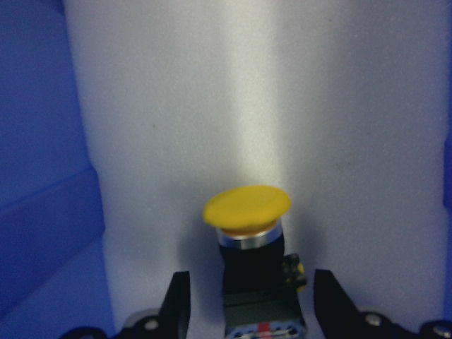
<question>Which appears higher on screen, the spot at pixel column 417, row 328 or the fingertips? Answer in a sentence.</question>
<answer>In the photo, the fingertips appear higher than the spot at pixel column 417, row 328.</answer>
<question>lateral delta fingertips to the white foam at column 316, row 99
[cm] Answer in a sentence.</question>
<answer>The left/right gap between the gripper fingers and the white foam at column 316, row 99 measures 3.0 centimetres to the right.</answer>
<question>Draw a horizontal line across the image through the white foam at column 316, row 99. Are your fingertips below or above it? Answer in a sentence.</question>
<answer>In the image, the fingertips are below the white foam at column 316, row 99.</answer>
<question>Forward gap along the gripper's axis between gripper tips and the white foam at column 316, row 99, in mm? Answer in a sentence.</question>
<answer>Moving straight along its axis, the tool tip reaches the level of the white foam at column 316, row 99 after 7 millimetres.</answer>
